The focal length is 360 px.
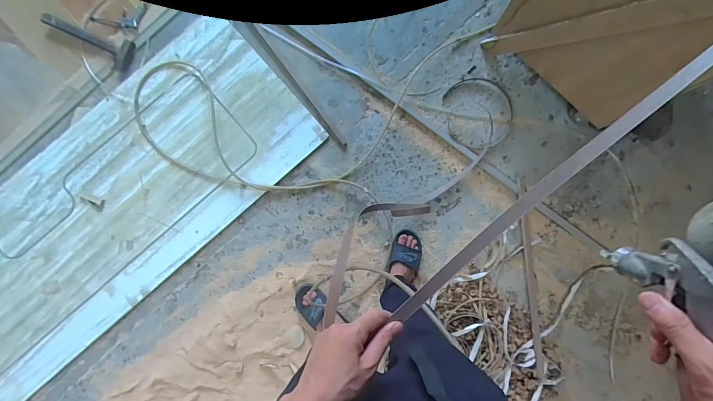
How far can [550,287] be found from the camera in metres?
1.352

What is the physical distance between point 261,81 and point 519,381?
1.481 metres

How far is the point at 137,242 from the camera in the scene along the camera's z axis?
1.354 m

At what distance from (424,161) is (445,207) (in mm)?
193

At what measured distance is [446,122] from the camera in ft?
4.481

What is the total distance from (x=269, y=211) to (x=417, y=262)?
59.0cm

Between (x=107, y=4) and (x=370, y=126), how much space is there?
115.1cm

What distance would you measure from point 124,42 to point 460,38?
1299mm

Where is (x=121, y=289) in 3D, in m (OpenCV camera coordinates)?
(-0.900, 0.340, 1.365)

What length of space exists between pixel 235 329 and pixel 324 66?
105.6 centimetres

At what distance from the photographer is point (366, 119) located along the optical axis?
1371 mm

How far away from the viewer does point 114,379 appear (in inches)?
53.34

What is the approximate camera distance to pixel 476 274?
1.349 meters

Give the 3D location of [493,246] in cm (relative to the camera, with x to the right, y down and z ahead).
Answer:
(52.1, 17.5, 135.2)

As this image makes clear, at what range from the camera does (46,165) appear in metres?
1.356

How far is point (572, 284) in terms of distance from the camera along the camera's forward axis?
135.7 cm

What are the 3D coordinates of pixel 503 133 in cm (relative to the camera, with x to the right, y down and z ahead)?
(56.7, -25.8, 137.4)

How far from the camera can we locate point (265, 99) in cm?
138.5
